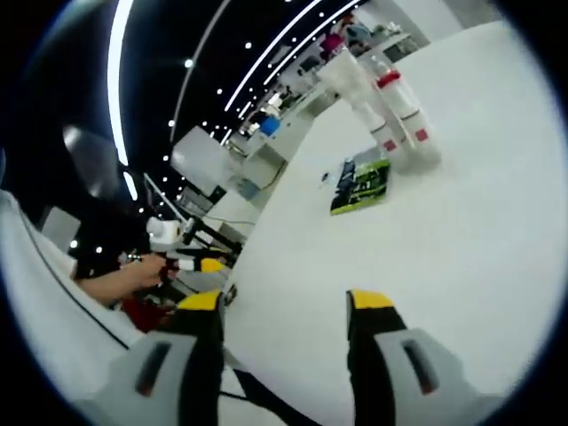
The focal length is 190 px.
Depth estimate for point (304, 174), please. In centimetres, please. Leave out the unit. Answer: 55.3
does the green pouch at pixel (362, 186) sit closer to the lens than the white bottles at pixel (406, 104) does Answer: no
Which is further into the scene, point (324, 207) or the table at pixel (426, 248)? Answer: point (324, 207)
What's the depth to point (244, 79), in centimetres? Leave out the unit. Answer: 413.8
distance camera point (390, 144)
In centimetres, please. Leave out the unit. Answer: 21.1
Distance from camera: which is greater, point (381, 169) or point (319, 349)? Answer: point (381, 169)
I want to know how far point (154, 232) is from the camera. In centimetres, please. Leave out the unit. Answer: 32.5
